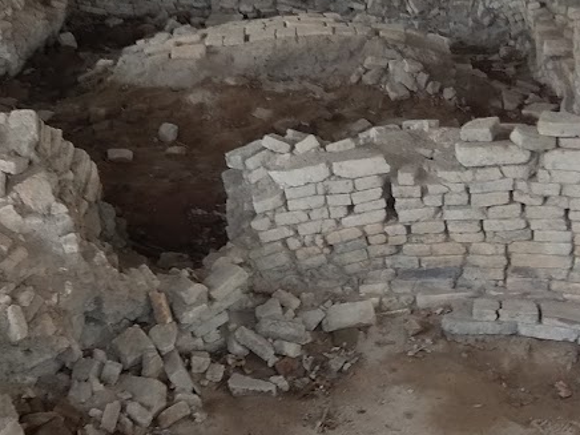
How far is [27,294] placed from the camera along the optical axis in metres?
4.37

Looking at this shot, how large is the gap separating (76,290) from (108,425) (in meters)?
0.59

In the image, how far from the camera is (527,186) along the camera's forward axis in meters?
5.23

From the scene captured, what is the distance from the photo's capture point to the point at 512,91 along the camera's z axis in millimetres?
8365

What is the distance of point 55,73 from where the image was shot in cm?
909

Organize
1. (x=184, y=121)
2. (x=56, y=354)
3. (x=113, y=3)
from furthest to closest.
(x=113, y=3) → (x=184, y=121) → (x=56, y=354)

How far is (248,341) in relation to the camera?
5.02 m

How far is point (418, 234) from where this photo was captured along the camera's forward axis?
17.6 feet

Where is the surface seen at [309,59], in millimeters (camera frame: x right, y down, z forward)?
(150, -1280, 8678)

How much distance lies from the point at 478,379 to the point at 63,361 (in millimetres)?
1855

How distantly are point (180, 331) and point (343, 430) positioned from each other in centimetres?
89

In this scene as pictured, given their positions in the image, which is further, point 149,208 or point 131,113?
point 131,113

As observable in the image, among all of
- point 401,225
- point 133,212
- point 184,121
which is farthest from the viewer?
point 184,121

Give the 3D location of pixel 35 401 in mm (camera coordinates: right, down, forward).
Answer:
(-1056, 761, 4411)

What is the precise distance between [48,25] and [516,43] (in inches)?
163

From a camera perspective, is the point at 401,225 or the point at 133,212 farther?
the point at 133,212

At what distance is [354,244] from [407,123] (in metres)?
0.81

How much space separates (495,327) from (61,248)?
2.11 m

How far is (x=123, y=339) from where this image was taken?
477 cm

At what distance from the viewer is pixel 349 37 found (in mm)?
8741

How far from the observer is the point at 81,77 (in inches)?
347

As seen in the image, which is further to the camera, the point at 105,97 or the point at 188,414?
the point at 105,97

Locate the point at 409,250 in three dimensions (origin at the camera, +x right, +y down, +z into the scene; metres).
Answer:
(0.58, 0.16, 5.38)
